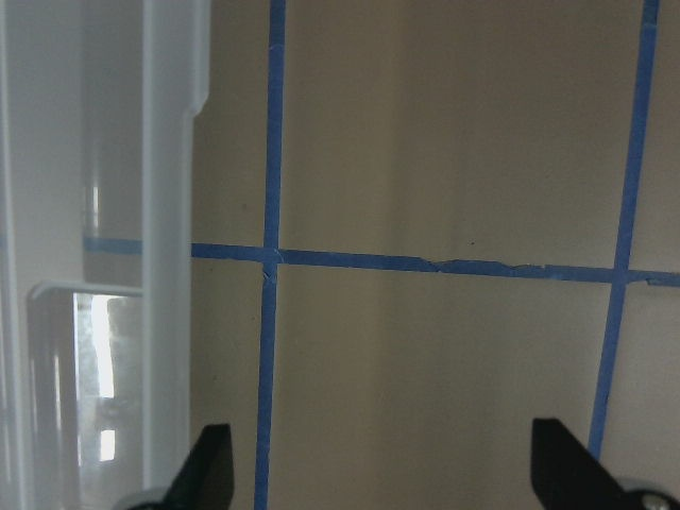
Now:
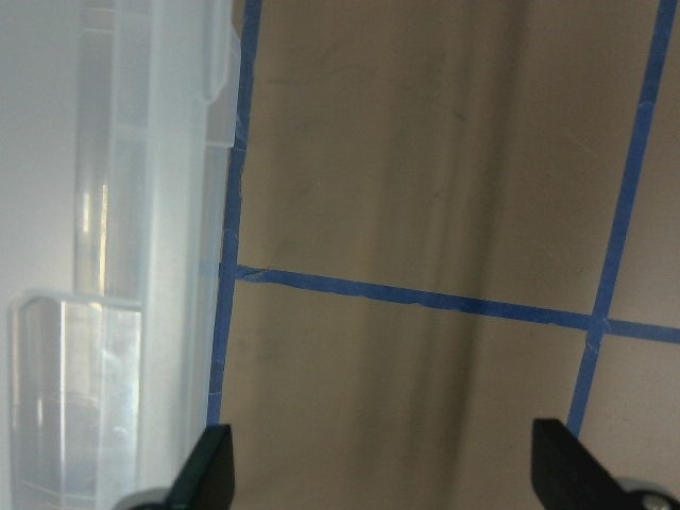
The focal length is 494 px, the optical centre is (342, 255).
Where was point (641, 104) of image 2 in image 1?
[274, 48]
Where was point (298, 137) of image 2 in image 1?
out of view
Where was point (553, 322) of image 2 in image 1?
[232, 258]
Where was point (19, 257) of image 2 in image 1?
out of view
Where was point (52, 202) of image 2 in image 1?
out of view
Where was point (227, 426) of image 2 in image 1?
on the gripper
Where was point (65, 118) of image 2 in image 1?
out of view
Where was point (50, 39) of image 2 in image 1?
out of view
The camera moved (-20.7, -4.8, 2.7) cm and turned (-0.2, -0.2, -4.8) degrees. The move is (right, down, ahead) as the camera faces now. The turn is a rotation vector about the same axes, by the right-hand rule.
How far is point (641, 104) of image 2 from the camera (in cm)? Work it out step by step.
Match in image 1: (274, 48)
Lens distortion: small
Corrected for the turn = (274, 48) rotated by (0.2, 0.2, 4.8) degrees = (293, 41)
Disparity in x = 293 - 641 = -348 px
Pixels from centre = 293 - 342 = -49 px
Depth = (focal length × move right - pixels from centre × move ahead) / disparity = (494 × (-20.7) - (-49) × 2.7) / (-348) = (-10225.8 - (-132.3)) / (-348) = -10093.5 / (-348) = 29.0 cm
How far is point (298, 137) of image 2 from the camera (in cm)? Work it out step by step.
Match in image 1: out of view, so can't triangulate
Depth by eye ≈ 30.0 cm
